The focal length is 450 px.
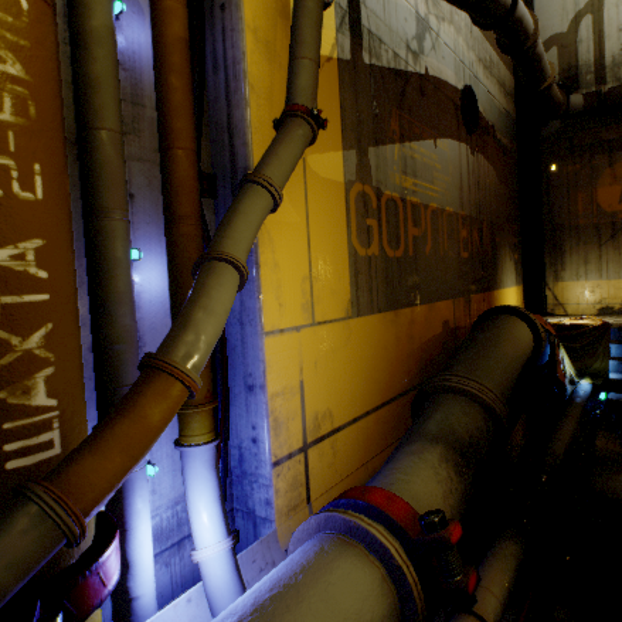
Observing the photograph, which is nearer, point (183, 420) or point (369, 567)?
point (369, 567)

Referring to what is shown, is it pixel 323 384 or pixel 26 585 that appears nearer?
pixel 26 585

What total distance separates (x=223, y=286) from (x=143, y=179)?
4.25 ft

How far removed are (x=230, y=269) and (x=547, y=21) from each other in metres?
11.9

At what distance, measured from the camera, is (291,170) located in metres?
3.29

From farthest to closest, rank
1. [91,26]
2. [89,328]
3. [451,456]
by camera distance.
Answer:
[451,456]
[89,328]
[91,26]

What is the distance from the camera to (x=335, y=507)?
3188 millimetres

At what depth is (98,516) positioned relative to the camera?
269 cm

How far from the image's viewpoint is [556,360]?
702cm

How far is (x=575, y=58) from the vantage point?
10.0 m

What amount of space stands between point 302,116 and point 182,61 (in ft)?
2.96

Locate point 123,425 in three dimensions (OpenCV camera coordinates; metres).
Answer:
(-0.80, 0.49, 2.04)

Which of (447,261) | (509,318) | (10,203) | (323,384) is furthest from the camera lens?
(447,261)

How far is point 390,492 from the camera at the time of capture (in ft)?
10.3

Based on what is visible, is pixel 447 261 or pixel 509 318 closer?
pixel 509 318

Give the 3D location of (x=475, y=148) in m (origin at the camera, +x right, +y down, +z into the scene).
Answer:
(3.06, -3.03, 8.11)

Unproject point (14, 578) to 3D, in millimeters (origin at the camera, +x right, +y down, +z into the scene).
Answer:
(-1011, 916, 1661)

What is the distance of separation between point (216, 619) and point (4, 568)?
1.13m

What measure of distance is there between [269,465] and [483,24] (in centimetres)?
607

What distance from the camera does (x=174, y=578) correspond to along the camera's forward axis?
3.53m

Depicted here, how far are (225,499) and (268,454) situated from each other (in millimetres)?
584

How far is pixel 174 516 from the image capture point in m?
3.53

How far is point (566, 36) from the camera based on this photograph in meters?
10.1
